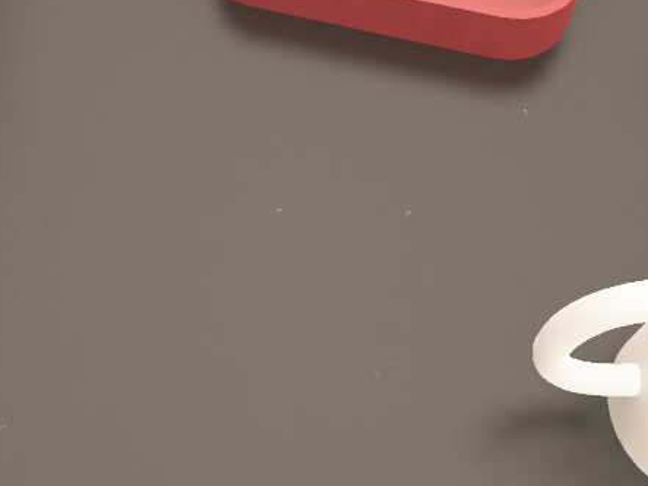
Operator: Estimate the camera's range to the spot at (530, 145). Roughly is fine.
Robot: 312 millimeters.
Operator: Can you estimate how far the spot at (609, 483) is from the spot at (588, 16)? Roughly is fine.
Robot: 197 millimeters.
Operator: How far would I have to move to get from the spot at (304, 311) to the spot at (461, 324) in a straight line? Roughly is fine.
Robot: 57 millimeters.
